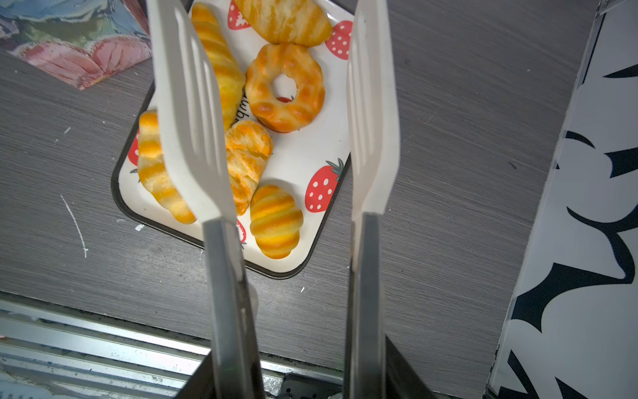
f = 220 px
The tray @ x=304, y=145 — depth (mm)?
318

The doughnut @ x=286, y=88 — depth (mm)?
310

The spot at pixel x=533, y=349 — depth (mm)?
381

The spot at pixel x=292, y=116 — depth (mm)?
291

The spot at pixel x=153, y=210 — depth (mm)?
287

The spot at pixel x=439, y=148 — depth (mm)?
350

